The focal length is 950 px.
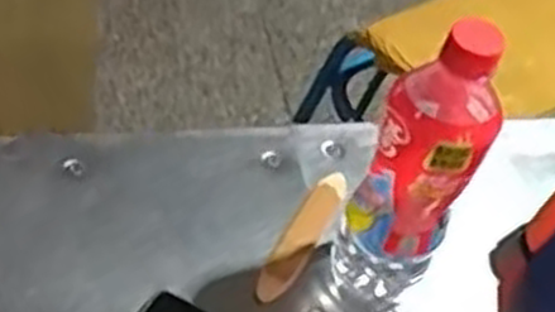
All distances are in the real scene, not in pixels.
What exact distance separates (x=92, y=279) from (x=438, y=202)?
23.0cm

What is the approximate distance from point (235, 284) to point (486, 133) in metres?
0.20

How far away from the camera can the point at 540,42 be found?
120.4cm

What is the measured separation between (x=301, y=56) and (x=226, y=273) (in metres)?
1.31

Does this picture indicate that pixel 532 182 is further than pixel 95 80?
No

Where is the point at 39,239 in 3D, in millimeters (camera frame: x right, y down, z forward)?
(-163, 57, 639)

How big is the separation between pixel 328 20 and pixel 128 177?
4.392 ft

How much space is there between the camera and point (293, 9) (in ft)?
6.48

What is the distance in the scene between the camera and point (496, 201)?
0.74m

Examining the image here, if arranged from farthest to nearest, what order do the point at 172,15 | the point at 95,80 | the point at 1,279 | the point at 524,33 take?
the point at 172,15 → the point at 95,80 → the point at 524,33 → the point at 1,279

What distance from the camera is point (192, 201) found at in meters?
0.69

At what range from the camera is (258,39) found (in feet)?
6.27

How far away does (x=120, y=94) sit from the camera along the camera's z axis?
5.641ft

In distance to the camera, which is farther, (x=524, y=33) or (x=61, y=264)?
(x=524, y=33)

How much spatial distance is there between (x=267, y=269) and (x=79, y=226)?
5.31 inches

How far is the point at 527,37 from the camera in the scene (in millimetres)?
1201

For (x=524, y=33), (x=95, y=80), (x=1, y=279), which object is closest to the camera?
(x=1, y=279)

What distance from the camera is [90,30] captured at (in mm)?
1639

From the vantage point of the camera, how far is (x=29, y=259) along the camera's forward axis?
0.63 m

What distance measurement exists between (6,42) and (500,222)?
42.19 inches

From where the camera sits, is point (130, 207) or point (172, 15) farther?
point (172, 15)

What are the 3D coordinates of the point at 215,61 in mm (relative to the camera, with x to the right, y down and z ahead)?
(-119, -180, 1818)

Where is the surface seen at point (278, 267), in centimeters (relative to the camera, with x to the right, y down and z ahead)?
(0.1, 7.7, 65.5)
